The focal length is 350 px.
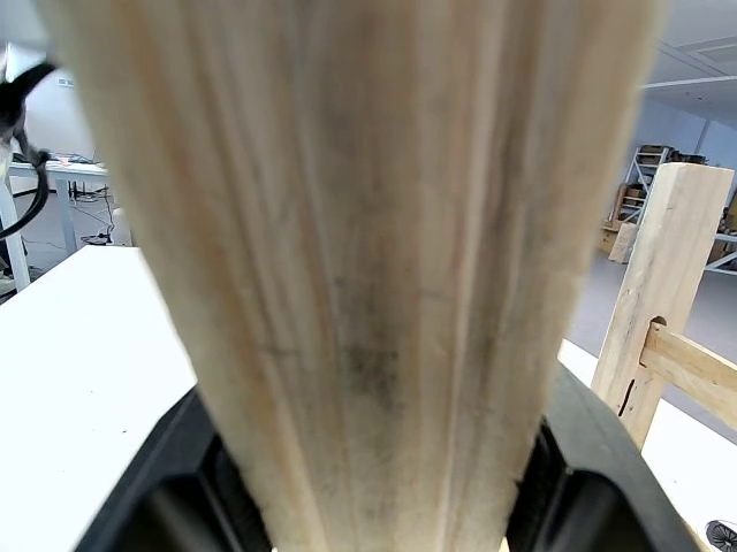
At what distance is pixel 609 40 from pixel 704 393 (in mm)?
214

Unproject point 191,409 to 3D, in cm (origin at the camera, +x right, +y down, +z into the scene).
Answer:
(-3.7, 2.3, 6.8)

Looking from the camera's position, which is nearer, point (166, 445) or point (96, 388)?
point (166, 445)

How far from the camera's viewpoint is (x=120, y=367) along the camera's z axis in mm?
347

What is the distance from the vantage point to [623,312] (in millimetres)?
226

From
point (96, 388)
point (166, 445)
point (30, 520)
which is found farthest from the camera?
point (96, 388)

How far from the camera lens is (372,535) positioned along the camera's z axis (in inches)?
2.83

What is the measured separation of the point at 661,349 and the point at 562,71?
216 millimetres

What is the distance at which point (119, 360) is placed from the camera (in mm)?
357

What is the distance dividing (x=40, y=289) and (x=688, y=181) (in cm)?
70.1

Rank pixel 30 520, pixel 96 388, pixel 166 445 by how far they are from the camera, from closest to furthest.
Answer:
pixel 166 445 < pixel 30 520 < pixel 96 388

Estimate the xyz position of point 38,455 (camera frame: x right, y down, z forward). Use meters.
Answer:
(-0.245, 0.116, 0.245)

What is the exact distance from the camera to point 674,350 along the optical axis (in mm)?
208

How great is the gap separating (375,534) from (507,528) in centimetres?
2.6

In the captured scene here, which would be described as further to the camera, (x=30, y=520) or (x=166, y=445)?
(x=30, y=520)

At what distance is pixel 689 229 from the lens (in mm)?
205

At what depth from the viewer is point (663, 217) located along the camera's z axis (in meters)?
0.20

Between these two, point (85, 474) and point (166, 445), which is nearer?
point (166, 445)

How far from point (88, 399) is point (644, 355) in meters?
0.43

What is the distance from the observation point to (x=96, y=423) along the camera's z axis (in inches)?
11.04

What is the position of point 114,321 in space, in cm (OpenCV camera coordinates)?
(-32.2, 3.4, 42.2)

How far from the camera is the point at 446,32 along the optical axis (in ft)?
0.20

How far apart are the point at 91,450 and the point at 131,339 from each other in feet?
0.54
